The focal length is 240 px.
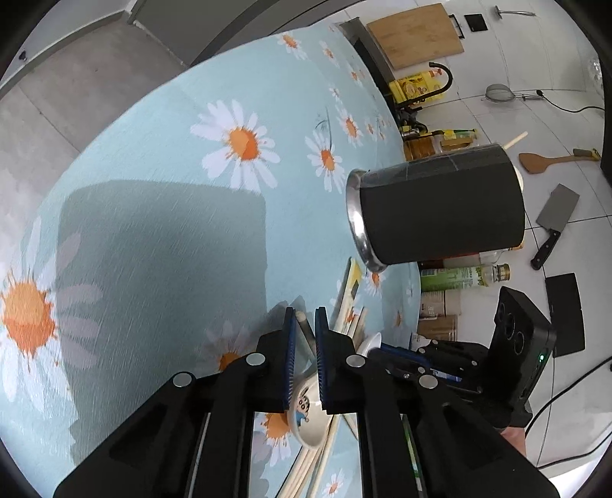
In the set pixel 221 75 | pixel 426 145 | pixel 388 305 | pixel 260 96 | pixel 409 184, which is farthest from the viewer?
pixel 426 145

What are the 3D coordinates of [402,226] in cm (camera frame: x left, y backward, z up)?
(-8.6, -20.0, 2.7)

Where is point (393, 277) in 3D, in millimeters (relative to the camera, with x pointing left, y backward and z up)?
(-118, -308, -29)

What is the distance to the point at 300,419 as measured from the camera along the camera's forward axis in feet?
0.400

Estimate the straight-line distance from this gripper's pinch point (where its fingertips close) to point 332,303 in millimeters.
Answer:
48

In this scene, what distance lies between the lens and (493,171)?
0.142 m

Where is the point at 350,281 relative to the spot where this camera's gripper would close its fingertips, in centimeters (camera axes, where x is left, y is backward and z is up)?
(-3.6, -6.4, 1.4)

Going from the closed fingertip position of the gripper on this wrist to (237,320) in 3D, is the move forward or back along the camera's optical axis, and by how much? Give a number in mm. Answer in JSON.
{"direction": "back", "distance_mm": 25}

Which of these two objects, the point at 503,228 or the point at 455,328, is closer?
the point at 503,228

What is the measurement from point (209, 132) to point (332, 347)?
116 mm

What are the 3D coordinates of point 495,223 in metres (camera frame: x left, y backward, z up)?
(-0.160, -0.152, 0.028)

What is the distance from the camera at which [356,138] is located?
0.898ft

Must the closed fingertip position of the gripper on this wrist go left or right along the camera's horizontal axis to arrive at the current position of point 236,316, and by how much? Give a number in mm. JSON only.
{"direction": "left", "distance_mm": 33}

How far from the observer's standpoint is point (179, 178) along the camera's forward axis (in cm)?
8.8

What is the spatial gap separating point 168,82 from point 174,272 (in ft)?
0.314

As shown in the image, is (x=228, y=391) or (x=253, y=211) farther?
(x=253, y=211)

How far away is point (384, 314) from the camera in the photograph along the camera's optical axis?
0.266 meters

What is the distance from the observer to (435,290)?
421mm

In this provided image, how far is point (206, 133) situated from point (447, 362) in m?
0.255

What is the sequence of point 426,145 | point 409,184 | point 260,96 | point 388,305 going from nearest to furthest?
1. point 260,96
2. point 409,184
3. point 388,305
4. point 426,145

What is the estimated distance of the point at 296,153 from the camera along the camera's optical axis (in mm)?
161

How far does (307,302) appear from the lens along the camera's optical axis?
15.0cm

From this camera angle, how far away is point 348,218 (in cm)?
21.5

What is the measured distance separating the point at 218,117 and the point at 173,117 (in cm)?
2.9

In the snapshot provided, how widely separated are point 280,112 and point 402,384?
0.180 m

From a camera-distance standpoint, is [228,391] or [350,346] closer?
[228,391]
